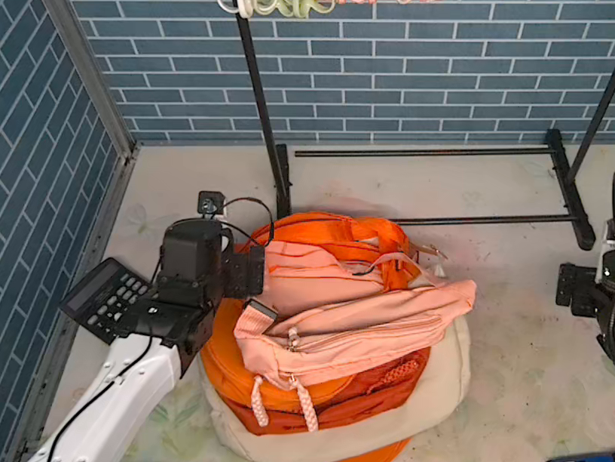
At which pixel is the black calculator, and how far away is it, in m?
(106, 298), 0.964 m
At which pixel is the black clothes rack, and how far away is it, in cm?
(566, 177), 114.4 cm
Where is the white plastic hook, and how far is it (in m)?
(243, 7), 0.722 m
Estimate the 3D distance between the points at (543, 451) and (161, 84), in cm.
97.9
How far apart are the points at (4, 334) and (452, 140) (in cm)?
92.6
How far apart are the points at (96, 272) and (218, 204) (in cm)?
39.4
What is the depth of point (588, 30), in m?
1.06
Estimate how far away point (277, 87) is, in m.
1.15
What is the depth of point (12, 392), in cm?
88.1
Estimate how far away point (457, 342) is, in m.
0.80
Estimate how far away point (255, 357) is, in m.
0.66
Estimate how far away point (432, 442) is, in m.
0.84
